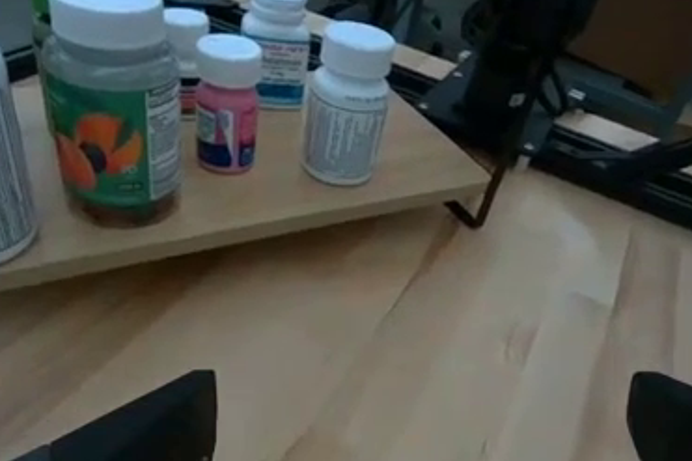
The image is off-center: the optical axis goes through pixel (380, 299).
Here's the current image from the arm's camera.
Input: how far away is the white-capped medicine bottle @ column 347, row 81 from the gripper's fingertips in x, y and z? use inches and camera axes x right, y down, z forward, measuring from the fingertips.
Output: [-1.2, -5.9, 10.2]
